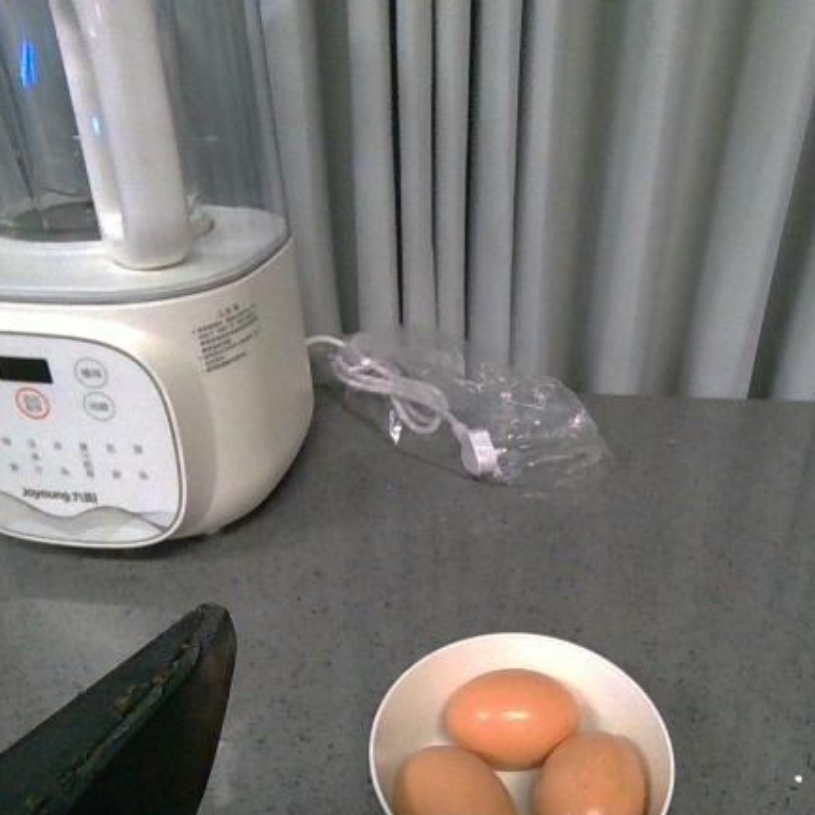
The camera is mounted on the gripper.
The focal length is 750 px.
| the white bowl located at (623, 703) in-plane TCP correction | Right: 5.9cm, then down: 17.7cm. |
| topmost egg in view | 1. |
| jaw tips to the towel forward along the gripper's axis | Not in this picture. |
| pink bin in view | 0. |
